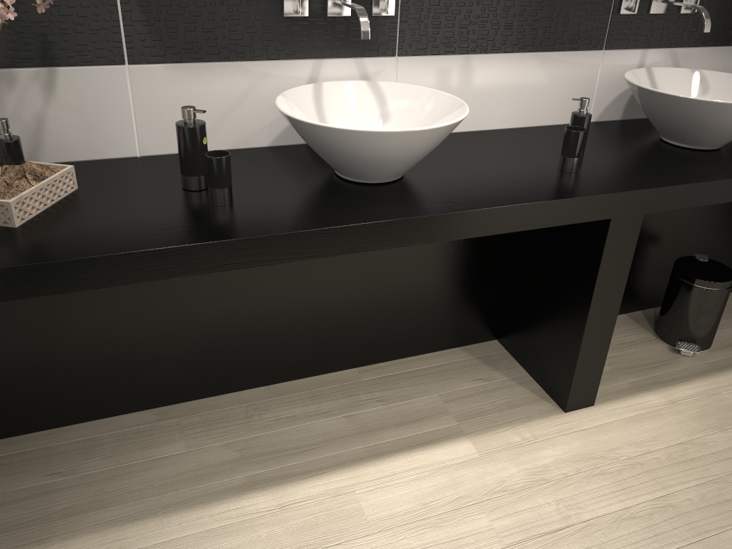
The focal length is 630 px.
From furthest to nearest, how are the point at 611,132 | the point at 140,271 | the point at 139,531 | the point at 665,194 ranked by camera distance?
the point at 611,132 → the point at 665,194 → the point at 139,531 → the point at 140,271

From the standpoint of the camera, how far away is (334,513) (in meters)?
1.84

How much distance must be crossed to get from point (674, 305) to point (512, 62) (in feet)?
3.93

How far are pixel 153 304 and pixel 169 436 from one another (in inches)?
17.5

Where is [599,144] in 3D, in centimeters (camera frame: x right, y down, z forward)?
(84, -39, 228)

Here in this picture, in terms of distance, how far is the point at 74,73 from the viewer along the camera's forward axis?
5.95ft

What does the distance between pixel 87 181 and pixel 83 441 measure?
2.83 ft

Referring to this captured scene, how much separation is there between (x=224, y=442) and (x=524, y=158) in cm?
136

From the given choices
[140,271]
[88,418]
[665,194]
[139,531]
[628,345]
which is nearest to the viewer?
[140,271]

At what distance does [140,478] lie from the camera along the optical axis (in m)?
1.92

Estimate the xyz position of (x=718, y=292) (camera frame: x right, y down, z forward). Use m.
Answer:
(1.38, 0.15, 2.48)

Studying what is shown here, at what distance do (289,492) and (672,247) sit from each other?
1949 mm

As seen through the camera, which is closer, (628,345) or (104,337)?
(104,337)

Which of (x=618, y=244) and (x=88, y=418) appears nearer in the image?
(x=618, y=244)

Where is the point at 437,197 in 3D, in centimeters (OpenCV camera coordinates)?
(20, -16, 177)

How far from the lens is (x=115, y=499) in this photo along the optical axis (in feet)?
6.08

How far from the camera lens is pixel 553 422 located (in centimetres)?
221

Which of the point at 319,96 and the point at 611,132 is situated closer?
the point at 319,96

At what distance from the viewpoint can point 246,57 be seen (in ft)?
6.43

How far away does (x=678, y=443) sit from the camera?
2146 mm

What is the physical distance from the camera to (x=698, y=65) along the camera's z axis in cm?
261

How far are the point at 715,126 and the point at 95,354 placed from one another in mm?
2173

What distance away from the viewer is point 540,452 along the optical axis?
209 cm
